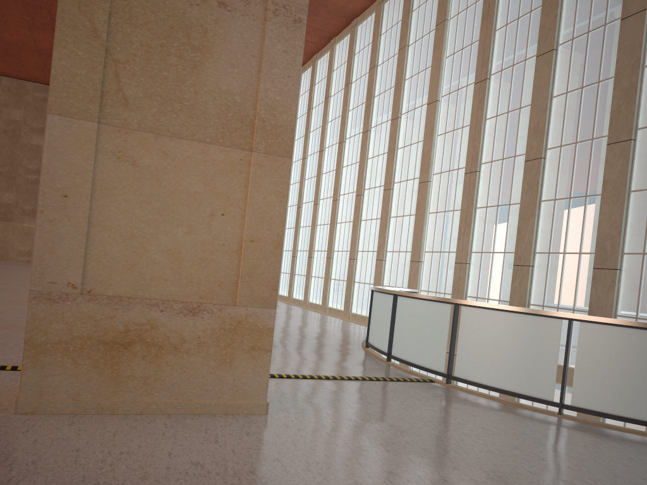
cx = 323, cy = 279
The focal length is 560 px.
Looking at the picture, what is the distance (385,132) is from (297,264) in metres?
13.4

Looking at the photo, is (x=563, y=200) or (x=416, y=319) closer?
(x=416, y=319)

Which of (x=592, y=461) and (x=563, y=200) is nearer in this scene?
(x=592, y=461)

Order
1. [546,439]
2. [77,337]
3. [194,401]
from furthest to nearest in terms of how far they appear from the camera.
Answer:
[546,439] > [194,401] > [77,337]

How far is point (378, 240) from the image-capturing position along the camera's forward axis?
91.9 feet

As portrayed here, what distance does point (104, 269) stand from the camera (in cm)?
684

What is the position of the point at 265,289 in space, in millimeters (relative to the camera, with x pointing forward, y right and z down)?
(7583, -784, 141)

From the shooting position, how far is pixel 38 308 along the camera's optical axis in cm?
656

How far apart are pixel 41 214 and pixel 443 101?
20.5m

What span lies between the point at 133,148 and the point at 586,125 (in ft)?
47.2

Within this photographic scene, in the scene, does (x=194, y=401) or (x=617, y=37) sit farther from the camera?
(x=617, y=37)

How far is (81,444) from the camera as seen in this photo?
5.73 m

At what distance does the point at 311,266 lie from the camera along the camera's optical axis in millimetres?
36387

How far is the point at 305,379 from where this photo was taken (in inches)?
409

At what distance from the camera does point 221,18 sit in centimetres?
722

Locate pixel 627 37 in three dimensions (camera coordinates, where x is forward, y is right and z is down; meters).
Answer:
(15.43, 8.38, -6.67)

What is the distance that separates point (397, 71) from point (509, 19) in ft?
26.6

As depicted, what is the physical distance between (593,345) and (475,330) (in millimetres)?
2239

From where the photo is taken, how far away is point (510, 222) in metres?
19.3

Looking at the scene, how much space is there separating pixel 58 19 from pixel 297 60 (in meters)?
2.94

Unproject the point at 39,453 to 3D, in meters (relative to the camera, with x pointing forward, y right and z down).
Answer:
(5.36, -2.72, 1.68)

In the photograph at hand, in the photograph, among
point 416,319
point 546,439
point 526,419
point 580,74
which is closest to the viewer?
point 546,439

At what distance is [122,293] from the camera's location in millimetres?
6932
